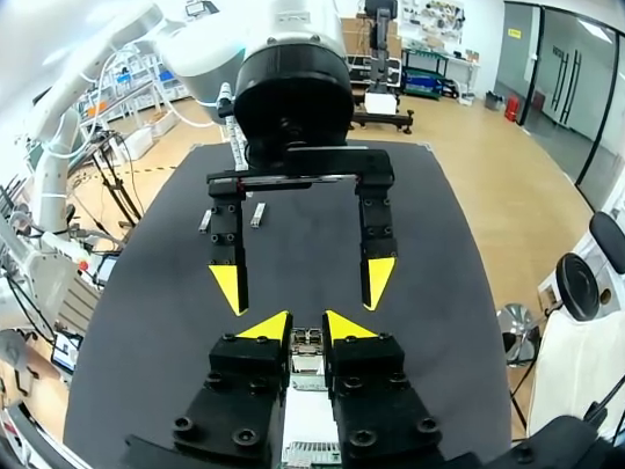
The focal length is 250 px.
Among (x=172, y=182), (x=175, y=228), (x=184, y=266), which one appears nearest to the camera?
(x=184, y=266)

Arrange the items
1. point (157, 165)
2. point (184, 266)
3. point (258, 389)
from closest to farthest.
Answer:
point (258, 389)
point (184, 266)
point (157, 165)

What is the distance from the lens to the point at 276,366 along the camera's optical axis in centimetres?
7.5

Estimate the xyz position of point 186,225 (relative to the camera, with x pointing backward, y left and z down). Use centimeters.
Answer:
(-43.3, 24.6, -1.7)

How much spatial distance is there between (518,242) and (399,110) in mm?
2046

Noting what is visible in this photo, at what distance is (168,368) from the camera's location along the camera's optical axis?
0.257m

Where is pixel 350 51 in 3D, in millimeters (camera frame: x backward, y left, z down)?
(-2448, -478, -2326)

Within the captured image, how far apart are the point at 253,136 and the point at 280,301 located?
242 millimetres

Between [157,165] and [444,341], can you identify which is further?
[157,165]

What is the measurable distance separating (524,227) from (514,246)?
0.270m

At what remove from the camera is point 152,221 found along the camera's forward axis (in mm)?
448

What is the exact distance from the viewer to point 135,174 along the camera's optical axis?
2.086 m

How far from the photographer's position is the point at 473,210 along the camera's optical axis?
1435mm

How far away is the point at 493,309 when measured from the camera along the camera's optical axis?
0.925 ft

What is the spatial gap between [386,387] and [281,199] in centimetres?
41.9

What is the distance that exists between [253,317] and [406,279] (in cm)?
22.3

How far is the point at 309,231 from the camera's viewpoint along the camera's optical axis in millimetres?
406

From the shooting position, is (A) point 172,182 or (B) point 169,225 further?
(A) point 172,182

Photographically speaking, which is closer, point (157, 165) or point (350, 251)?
point (350, 251)

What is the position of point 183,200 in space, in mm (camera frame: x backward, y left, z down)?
(-481, 282, -72)

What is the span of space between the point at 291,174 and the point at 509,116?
4364 millimetres

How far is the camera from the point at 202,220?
1.438 ft

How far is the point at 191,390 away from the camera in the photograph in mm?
241
